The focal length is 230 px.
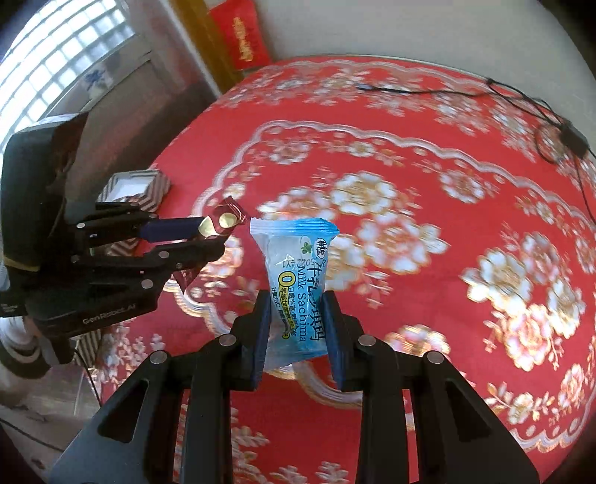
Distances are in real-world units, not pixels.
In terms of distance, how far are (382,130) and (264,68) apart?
0.443 metres

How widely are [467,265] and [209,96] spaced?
80.1 centimetres

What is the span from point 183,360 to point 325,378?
111 millimetres

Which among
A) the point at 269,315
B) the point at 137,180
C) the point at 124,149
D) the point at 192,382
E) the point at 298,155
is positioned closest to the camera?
the point at 192,382

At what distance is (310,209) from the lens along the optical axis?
213 millimetres

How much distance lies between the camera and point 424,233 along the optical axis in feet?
0.562

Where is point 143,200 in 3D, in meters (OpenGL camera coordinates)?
(-0.212, 0.060, -0.265)

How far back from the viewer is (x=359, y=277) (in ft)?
0.563

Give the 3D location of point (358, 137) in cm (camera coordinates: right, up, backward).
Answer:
(7.5, 12.6, -24.4)

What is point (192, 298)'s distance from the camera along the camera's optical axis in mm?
205

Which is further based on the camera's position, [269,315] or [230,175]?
[230,175]

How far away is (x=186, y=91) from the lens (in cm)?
53.0

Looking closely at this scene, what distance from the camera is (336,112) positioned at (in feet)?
0.916

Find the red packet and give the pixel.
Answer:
(223,221)

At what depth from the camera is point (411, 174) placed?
20.1 centimetres

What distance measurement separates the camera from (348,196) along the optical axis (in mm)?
209

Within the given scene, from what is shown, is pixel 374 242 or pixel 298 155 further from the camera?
pixel 298 155

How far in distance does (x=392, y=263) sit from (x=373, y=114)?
0.210 metres
